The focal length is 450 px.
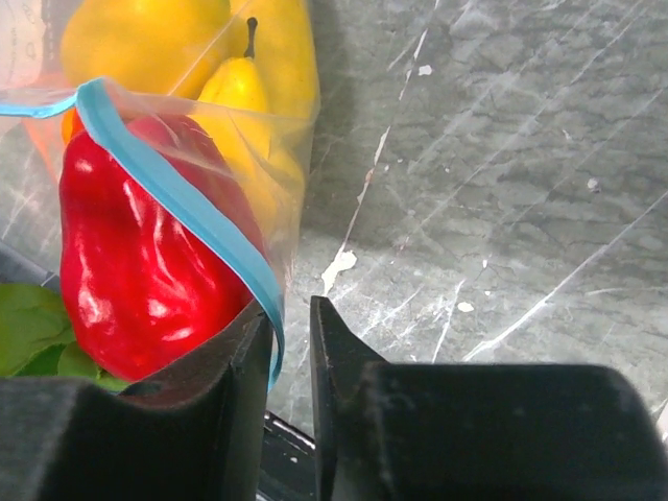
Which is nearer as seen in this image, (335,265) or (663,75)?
(663,75)

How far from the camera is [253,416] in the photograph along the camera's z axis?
97 millimetres

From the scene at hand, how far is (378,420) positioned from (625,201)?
258mm

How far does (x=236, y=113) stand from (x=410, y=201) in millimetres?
125

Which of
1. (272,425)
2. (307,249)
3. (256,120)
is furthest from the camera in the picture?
(272,425)

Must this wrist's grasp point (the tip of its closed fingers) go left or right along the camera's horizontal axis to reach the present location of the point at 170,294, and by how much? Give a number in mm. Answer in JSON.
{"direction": "left", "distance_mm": 40}

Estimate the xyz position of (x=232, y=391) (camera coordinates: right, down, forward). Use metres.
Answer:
(-0.017, 0.024, 0.076)

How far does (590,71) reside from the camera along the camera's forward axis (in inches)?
9.46

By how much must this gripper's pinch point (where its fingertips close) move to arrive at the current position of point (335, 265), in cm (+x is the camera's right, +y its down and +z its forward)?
(1.4, -0.8, 15.3)

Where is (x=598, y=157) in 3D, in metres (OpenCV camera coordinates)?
(0.138, -0.049, 0.243)

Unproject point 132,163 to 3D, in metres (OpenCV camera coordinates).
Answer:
(-0.051, -0.022, 0.111)

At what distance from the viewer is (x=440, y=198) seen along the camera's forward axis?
27.3 cm

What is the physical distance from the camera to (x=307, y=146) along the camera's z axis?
0.891ft

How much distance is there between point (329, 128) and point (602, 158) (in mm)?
155

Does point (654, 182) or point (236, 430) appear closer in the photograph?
point (236, 430)

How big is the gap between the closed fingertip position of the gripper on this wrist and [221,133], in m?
0.09

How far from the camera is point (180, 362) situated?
3.43 inches

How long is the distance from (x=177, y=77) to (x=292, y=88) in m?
0.06

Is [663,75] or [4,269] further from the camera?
[4,269]

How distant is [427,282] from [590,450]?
253 mm

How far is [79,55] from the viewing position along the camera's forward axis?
0.633 ft

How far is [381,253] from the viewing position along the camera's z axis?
0.949 ft

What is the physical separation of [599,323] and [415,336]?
100 mm

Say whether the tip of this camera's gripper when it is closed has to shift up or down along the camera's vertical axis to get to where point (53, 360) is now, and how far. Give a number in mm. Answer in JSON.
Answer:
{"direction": "down", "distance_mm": 23}

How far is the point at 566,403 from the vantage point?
34mm

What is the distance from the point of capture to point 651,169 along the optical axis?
0.772 feet

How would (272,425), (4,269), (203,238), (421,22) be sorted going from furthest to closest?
(4,269)
(272,425)
(421,22)
(203,238)
